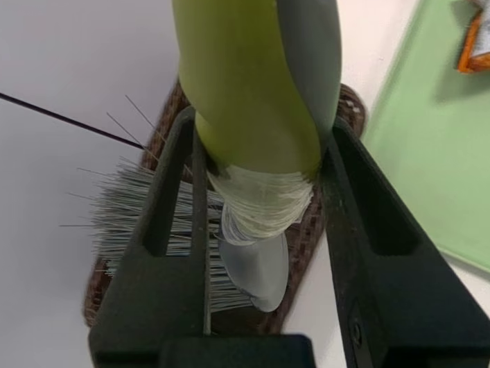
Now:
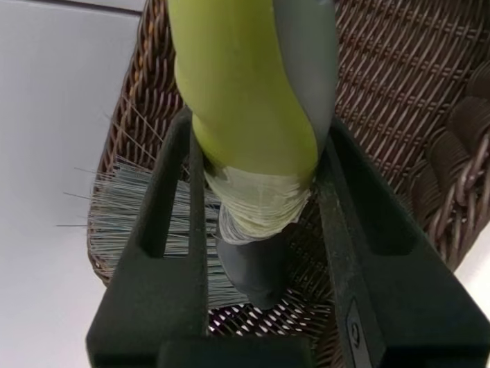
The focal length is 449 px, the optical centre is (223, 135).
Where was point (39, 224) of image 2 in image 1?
[57, 281]
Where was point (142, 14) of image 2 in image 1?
[146, 149]
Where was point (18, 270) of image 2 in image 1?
[34, 318]
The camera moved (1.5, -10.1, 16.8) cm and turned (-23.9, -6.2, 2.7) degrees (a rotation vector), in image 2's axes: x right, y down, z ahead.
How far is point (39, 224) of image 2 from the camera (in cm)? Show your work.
Same point in image 1: (57, 281)
Lens distortion: small
Corrected for the turn = (57, 281) rotated by (23.9, 6.2, -2.7) degrees = (119, 93)
Shift in y = 93 - 224 = -131 px
Pixels from centre = 93 - 135 = -42 px
Depth = (focal length * move down - pixels from centre * move ahead) / shift = (449 * (-10.1) - (-42) * 16.8) / (-131) = (-4534.9 - (-705.6)) / (-131) = -3829.3 / (-131) = 29.2 cm
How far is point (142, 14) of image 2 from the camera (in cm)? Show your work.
Same point in image 1: (146, 149)
Lens distortion: small
Corrected for the turn = (146, 149) rotated by (23.9, 6.2, -2.7) degrees = (188, -44)
Shift in y = -44 - 14 = -58 px
Pixels from centre = -44 - 135 = -179 px
Depth = (focal length * move down - pixels from centre * move ahead) / shift = (449 * (-10.1) - (-179) * 16.8) / (-58) = (-4534.9 - (-3007.2)) / (-58) = -1527.7 / (-58) = 26.3 cm
